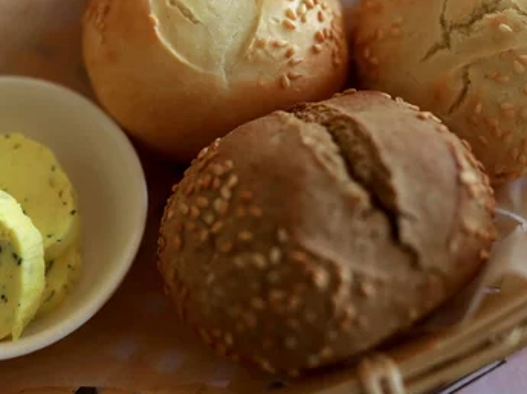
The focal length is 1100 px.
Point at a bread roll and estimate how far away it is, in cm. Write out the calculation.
Location: (324, 229)
Edge pixels: (168, 287), (483, 174)
Span in the image = √((483 − 168)² + (287 − 174)²) = 335 px
Real span ≈ 7.3 cm
Depth = focal length × real span ÷ span in the image = 1100 × 7.3 ÷ 335 = 24.0 cm
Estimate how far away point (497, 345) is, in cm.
23.2
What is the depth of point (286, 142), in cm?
24.8
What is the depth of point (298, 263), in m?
0.234
